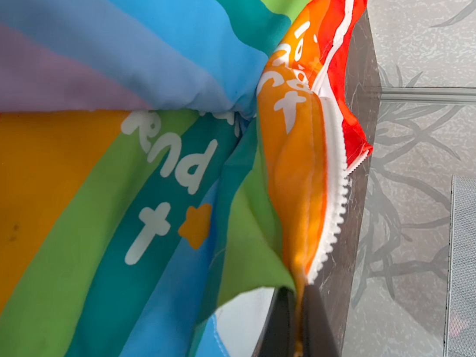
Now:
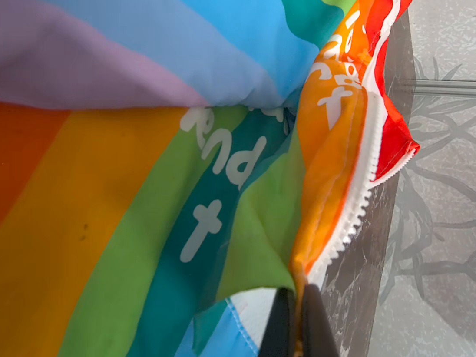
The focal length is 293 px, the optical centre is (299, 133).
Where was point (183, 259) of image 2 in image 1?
[129, 261]
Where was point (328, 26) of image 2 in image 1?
[275, 34]
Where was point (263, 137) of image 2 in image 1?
[214, 140]
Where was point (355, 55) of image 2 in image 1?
[306, 63]
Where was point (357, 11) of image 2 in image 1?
[307, 21]
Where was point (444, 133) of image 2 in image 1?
[409, 137]
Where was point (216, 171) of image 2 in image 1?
[164, 174]
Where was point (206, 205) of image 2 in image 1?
[153, 208]
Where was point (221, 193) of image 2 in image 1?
[170, 195]
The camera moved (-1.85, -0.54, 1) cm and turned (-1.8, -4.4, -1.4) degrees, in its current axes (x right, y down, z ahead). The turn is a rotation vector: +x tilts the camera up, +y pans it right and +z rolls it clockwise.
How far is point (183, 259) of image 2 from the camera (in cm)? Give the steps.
Match in image 1: (129, 261)
Lens distortion: small, but non-square pixels can throw off triangulation
Depth: about 15.0 cm
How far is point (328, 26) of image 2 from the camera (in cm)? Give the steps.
Match in image 1: (275, 34)
Lens distortion: small, but non-square pixels can throw off triangulation
Depth: about 20.1 cm
